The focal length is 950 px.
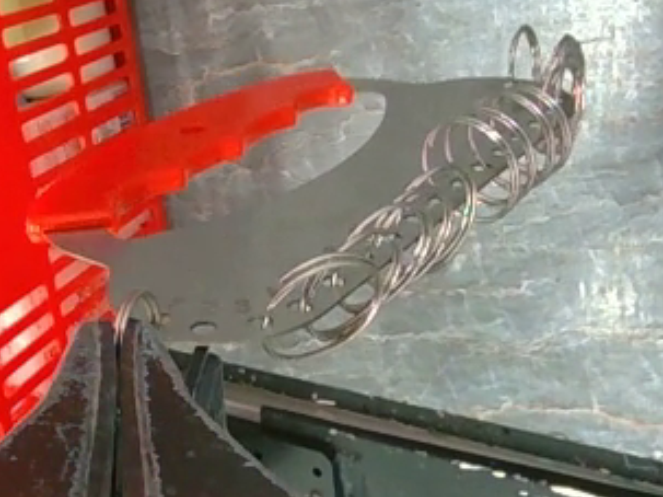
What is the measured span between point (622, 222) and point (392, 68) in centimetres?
11.9

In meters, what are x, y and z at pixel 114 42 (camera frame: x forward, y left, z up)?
(0.487, 0.115, 0.109)

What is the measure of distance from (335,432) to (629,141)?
23.2 cm

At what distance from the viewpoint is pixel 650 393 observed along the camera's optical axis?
1.480ft

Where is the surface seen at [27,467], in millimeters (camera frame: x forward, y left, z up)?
(87, 29, -21)

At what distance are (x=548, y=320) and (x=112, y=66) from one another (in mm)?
251

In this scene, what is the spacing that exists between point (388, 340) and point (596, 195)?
13.5cm

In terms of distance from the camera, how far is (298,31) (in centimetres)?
46.6

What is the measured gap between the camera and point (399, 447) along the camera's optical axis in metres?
0.530

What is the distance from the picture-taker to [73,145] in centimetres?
46.4

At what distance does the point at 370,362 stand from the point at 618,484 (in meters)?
0.129

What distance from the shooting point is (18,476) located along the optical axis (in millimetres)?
84

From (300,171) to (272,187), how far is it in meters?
0.023

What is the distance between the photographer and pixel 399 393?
51.8 cm

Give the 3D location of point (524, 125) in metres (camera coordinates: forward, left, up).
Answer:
(0.226, -0.042, 0.028)

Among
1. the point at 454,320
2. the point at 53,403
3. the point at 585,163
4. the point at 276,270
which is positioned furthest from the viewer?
the point at 454,320

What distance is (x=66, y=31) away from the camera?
450mm

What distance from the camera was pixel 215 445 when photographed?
9.6 cm

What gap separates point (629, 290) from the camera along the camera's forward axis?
43.7cm

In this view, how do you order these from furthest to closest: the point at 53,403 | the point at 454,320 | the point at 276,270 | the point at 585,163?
1. the point at 454,320
2. the point at 585,163
3. the point at 276,270
4. the point at 53,403

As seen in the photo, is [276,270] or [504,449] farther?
[504,449]

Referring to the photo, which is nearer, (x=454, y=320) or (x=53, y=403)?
(x=53, y=403)
